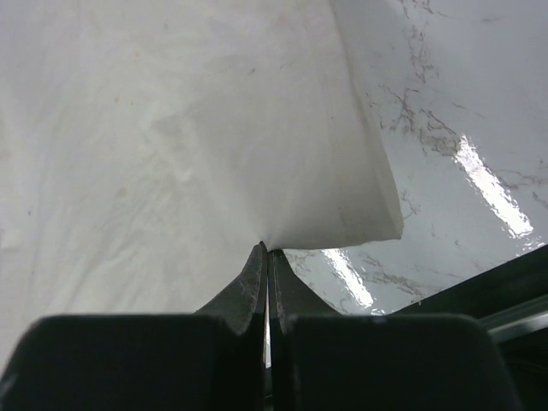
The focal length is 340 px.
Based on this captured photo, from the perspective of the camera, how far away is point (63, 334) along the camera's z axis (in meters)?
0.033

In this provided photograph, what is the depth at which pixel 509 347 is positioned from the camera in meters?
0.217

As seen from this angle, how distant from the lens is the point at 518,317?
0.223 m

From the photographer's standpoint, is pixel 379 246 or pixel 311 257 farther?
pixel 311 257

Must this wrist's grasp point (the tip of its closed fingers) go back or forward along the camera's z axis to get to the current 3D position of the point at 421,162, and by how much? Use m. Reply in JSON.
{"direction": "forward", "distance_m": 0.077}

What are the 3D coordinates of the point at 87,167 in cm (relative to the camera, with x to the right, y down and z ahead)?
(-20.1, -4.2, 36.1)

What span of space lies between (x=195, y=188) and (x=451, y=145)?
0.688 feet

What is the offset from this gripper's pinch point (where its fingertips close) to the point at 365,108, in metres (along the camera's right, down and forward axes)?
(0.067, -0.089, 0.085)

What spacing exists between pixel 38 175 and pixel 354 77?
381 millimetres

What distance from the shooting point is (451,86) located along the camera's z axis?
0.690 feet

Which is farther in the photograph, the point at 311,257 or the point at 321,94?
the point at 311,257

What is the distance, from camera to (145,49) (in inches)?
11.81

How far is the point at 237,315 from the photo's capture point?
7.5 centimetres

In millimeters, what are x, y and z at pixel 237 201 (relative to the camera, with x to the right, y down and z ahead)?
(-30, -4, 289)

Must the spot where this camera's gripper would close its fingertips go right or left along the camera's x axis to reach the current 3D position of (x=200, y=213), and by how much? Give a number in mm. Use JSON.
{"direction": "left", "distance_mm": 65}

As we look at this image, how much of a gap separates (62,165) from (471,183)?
0.404 m

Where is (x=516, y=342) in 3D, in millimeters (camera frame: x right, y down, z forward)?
(160, 90, 217)

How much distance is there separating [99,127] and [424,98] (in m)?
0.304

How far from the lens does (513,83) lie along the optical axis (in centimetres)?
19.7

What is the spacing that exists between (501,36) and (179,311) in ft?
1.133

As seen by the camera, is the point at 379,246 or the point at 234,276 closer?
the point at 379,246

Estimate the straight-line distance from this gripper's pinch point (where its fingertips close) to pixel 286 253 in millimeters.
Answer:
137

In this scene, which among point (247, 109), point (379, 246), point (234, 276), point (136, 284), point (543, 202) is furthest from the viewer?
point (136, 284)

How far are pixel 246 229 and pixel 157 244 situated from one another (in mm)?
110

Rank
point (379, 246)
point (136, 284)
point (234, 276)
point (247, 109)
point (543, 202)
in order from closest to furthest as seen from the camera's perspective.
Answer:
1. point (543, 202)
2. point (379, 246)
3. point (247, 109)
4. point (234, 276)
5. point (136, 284)

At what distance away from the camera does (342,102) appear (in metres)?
0.240

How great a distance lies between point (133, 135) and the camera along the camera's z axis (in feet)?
1.068
